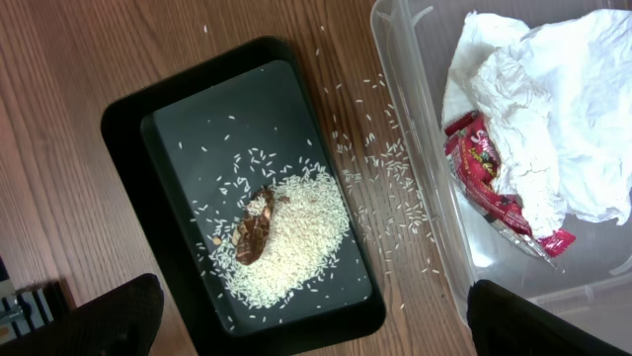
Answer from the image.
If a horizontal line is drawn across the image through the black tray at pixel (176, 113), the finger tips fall below it.
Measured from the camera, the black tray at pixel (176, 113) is 12.1 inches away.
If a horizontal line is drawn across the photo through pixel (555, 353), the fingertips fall above it.
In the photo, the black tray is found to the left of the gripper.
